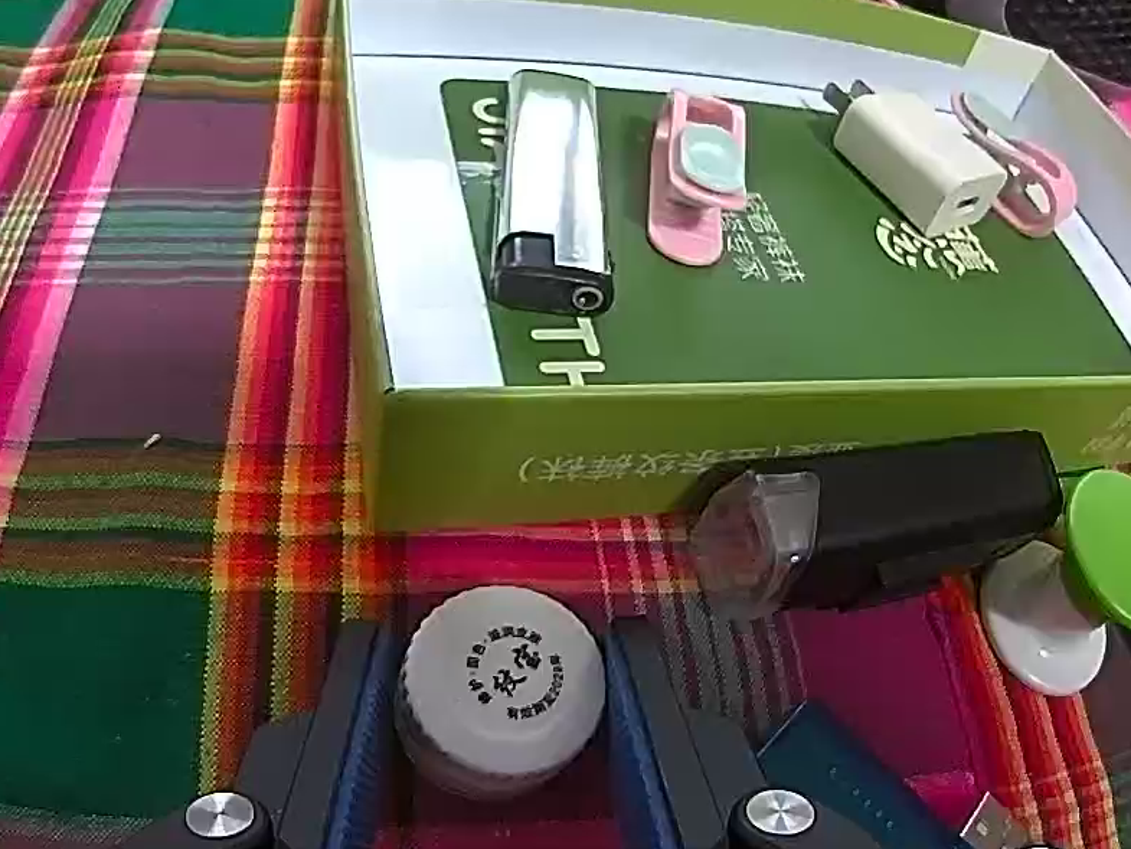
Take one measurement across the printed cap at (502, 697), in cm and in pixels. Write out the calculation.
Physical size ≈ 2.8 cm
Edge pixels: (502, 585), (502, 797)
Apparent size = 797 - 585 = 212 px
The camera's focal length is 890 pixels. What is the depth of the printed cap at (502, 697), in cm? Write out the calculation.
Depth = focal length * physical size / apparent size = 890 * 2.8 / 212 = 11.8 cm
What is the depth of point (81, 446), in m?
0.14
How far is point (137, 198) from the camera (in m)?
0.18
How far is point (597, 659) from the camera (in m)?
0.11
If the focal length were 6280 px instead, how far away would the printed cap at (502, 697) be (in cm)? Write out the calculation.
Depth = focal length * physical size / apparent size = 6280 * 2.8 / 212 = 82.9 cm
